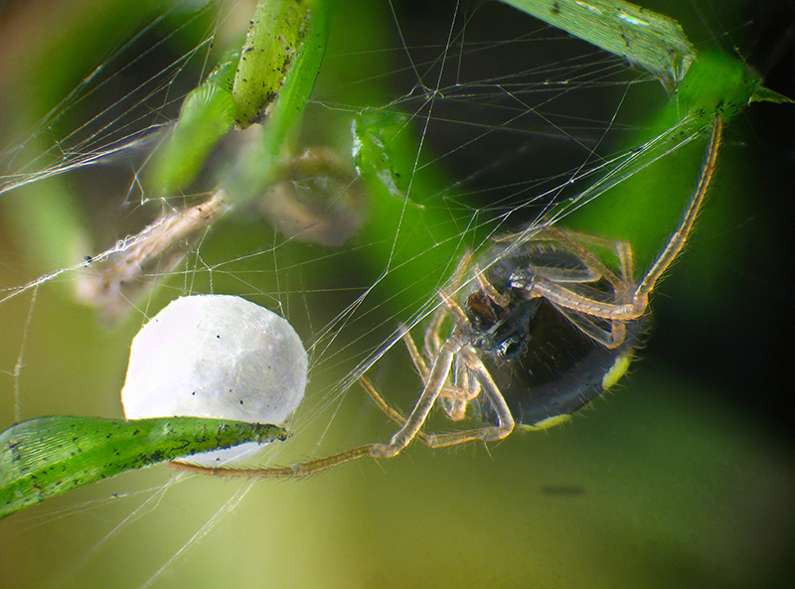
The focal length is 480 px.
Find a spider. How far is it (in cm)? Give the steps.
Pixel: (520, 336)
Edge pixels: (194, 471), (715, 165)
Size in pixels = √((715 − 194)² + (471 − 165)²) = 604 px
Real size ≈ 1.2 cm
Depth = focal length × real size / size in pixels = 480 × 1.2 / 604 = 1.0 cm
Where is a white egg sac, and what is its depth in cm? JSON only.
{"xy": [215, 365], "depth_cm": 0.7}
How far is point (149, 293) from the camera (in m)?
0.010
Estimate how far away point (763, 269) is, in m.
0.010
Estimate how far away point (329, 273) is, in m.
0.010
